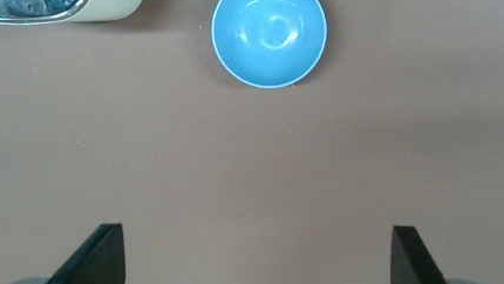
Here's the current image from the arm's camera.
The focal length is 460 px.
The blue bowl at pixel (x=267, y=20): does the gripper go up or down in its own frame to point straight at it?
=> up
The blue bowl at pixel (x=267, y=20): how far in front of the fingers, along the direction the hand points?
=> approx. 16.3 inches
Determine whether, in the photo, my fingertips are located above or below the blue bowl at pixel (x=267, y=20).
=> below
